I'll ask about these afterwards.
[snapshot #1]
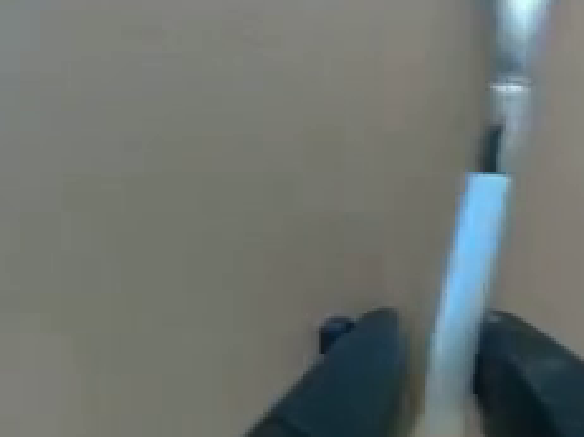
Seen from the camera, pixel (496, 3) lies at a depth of 4.4 inches.
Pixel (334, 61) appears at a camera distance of 4.5 inches.
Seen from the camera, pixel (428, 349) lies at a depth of 4.8 inches.
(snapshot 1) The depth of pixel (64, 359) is 4.8 inches.
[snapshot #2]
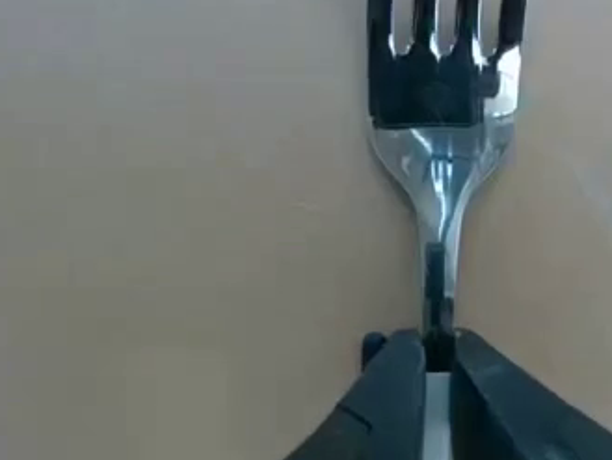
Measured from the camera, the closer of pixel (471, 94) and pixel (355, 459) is pixel (355, 459).
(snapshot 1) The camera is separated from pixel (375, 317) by 4.1 inches.
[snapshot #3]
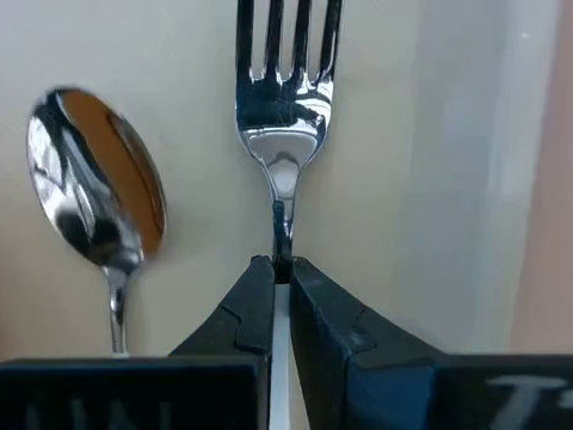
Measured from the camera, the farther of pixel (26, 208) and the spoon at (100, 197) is pixel (26, 208).
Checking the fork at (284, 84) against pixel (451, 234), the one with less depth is the fork at (284, 84).
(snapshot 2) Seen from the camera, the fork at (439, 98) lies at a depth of 4.3 inches.
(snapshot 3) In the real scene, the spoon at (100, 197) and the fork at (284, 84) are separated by 2.4 inches, point to point.
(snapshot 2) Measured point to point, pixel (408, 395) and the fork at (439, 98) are 2.3 inches apart.
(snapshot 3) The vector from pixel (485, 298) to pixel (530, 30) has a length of 3.4 inches.
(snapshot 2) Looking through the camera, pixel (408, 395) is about 3.0 inches away.
